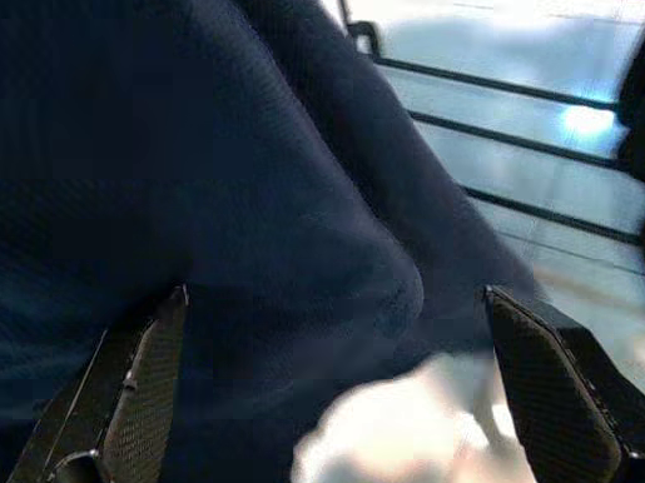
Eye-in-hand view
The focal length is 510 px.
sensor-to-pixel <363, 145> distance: 12.0cm
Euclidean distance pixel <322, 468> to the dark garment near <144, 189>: 63.6cm
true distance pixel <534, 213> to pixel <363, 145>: 72.0cm
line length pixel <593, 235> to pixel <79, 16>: 79.4cm
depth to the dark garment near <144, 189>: 8.5cm
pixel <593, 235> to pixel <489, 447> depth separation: 11.2cm
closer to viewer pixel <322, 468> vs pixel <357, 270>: pixel <357, 270>
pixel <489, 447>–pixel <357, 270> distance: 59.8cm
